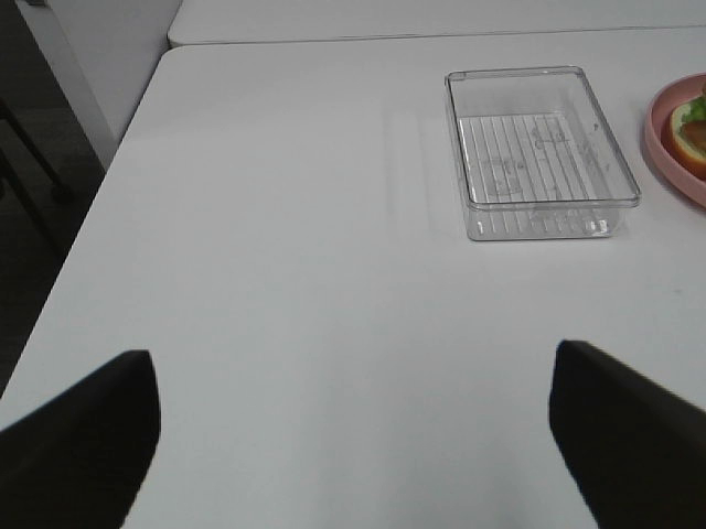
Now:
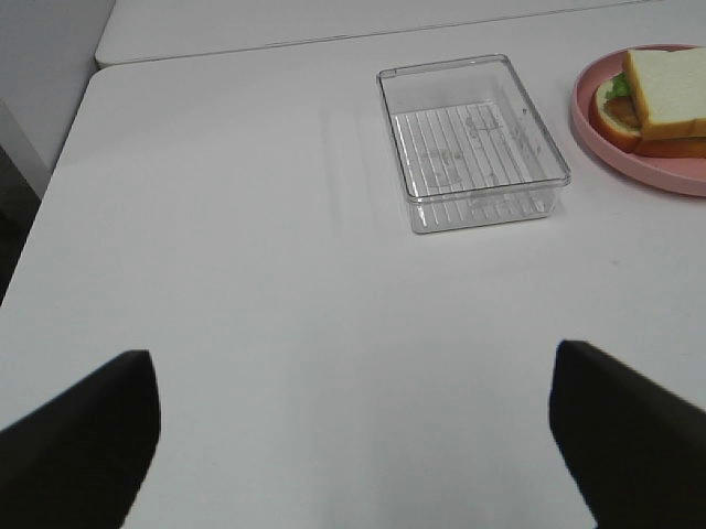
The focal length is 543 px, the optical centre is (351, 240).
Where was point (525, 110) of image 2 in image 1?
[597, 126]
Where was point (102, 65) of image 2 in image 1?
[173, 44]
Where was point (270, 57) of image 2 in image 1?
[338, 50]
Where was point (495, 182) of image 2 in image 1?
[558, 196]
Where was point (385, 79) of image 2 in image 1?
[454, 82]
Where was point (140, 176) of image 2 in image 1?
[203, 156]
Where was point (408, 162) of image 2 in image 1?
[469, 167]
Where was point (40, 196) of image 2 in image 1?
[105, 166]
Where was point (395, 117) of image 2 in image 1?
[460, 121]
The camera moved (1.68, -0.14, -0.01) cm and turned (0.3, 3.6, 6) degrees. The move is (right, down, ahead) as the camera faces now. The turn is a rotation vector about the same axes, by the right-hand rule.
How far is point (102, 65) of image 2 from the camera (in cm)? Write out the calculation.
Match in image 1: (173, 44)
Lens distortion: small
Corrected for the turn = (173, 44) rotated by (-0.3, -3.6, -6) degrees = (115, 64)
Shift in x = 115 − 102 = 13 px
Pixels from centre = 115 − 351 = -236 px
Depth = (focal length × move right − pixels from centre × move ahead) ÷ shift = (543 × 1.68 − (-236) × (-0.01)) ÷ 13 = (912.24 − 2.36) ÷ 13 = 909.88 ÷ 13 = 70.0 cm
